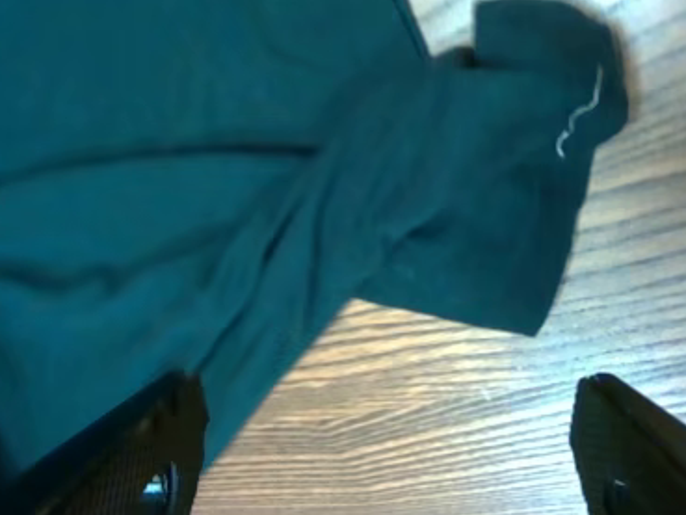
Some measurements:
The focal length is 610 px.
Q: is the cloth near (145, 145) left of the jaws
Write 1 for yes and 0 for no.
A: 1
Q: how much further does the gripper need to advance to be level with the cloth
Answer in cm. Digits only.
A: 19.7
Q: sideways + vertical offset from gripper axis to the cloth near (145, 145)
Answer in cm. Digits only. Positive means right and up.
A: (-11.7, -3.2)
